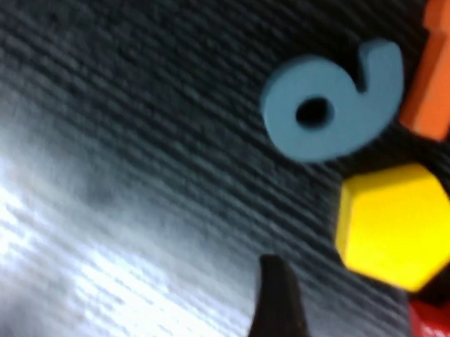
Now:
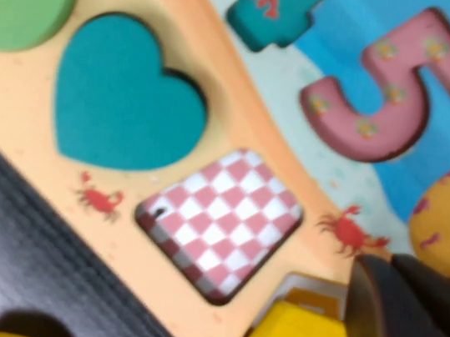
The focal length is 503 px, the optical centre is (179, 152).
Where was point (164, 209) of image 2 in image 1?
out of view
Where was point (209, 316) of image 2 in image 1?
out of view
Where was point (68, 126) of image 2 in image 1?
out of view
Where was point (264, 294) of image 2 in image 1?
out of view
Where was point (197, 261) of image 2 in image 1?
out of view
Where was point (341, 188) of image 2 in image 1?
out of view
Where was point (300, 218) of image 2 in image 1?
out of view
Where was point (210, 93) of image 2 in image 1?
out of view
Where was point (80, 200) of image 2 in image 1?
out of view
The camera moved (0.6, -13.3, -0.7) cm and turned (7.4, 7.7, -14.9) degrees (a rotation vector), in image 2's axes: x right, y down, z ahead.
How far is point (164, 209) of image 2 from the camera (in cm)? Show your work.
In image 1: out of view, so can't triangulate
Depth: about 12.7 cm
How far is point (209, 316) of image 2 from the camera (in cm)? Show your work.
In image 1: out of view, so can't triangulate
Depth: about 13.0 cm
